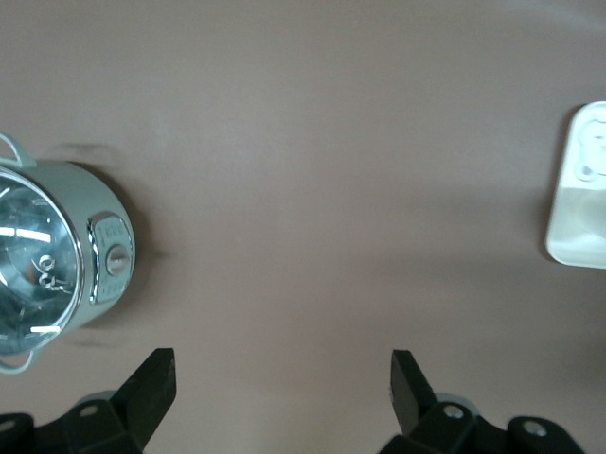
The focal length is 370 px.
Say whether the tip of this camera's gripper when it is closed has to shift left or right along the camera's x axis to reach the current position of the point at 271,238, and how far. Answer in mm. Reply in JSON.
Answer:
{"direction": "left", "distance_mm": 41}

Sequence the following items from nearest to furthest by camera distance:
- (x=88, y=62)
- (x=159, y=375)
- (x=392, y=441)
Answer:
(x=392, y=441) < (x=159, y=375) < (x=88, y=62)

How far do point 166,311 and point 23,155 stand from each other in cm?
28.7

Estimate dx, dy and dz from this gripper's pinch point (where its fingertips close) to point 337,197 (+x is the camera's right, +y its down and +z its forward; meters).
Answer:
(0.056, -0.111, 0.367)

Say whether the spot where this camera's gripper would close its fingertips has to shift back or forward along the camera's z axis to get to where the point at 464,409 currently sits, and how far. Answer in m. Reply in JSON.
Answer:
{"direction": "back", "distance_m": 0.059}

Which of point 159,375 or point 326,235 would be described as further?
point 326,235

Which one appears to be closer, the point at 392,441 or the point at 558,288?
the point at 392,441

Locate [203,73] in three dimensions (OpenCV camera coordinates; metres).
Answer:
(-0.146, -0.224, 0.518)

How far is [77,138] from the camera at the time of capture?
54.6 cm

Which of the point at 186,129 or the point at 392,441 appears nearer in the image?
the point at 392,441

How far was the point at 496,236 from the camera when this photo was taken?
20.62 inches

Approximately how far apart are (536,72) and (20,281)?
77.2 centimetres

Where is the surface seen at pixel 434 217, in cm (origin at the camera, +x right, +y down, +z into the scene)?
(18.4, -2.0, 52.6)

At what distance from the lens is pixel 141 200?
21.82 inches

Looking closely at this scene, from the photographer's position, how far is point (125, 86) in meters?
0.53

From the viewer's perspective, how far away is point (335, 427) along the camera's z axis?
0.59 m

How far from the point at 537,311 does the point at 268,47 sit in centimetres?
54.2

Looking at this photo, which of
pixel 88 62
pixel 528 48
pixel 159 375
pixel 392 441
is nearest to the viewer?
pixel 392 441

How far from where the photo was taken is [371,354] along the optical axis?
0.56 m

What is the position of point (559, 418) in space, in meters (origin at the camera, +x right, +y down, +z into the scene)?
(0.388, 0.287, 0.558)

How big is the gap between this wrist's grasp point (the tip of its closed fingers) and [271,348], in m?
0.43

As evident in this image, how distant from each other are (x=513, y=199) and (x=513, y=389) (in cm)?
29.1

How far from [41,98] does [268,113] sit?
0.34 meters

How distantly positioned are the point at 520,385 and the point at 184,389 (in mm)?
529

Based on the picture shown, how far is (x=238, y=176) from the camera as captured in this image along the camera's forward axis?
1.764 ft

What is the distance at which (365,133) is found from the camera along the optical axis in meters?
0.52

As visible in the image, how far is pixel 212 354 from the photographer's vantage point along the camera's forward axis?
0.58 metres
